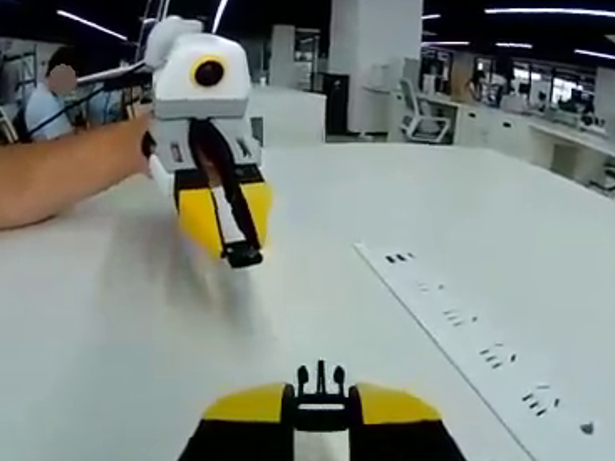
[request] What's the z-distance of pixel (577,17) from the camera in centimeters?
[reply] ~311.8 cm.
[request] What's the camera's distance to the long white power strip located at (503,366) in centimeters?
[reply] ~17.4 cm.
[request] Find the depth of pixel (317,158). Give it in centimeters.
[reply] ~60.5 cm.
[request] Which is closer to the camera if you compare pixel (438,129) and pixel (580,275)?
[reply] Pixel (580,275).
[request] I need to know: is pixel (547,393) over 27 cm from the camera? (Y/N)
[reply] N.
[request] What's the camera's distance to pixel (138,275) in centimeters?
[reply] ~25.8 cm.
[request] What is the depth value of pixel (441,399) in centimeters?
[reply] ~15.7 cm.
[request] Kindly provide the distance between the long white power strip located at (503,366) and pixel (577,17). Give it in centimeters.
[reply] ~556.4 cm.
